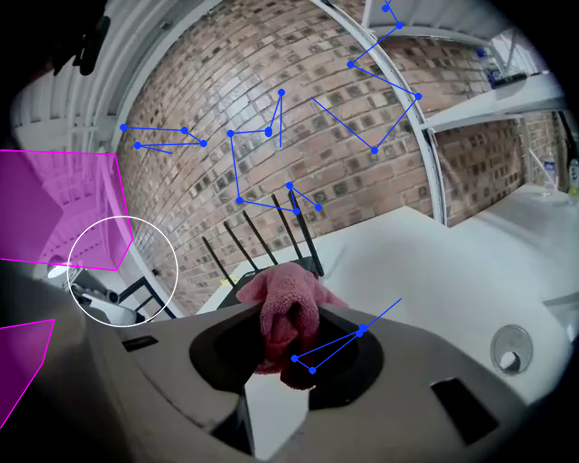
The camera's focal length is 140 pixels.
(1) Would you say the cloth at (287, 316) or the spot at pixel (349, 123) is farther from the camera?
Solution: The spot at pixel (349, 123)
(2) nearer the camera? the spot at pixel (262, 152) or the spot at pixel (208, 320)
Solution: The spot at pixel (208, 320)
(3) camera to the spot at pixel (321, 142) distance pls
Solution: 43.4 centimetres
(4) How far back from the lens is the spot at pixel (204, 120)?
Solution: 49.0 centimetres
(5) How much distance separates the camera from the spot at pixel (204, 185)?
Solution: 62.2 centimetres
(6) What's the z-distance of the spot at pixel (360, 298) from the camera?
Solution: 22.5 centimetres
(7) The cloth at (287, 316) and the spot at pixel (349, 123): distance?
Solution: 57.2 centimetres
